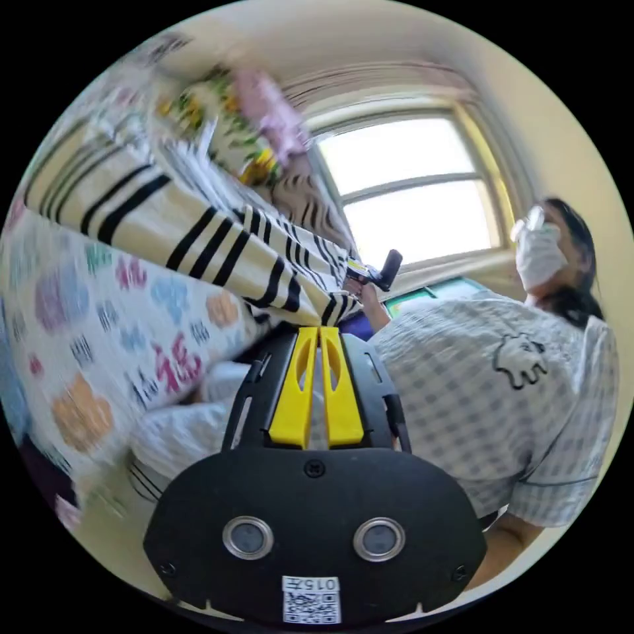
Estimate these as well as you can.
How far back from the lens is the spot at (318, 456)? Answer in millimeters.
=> Around 50mm.
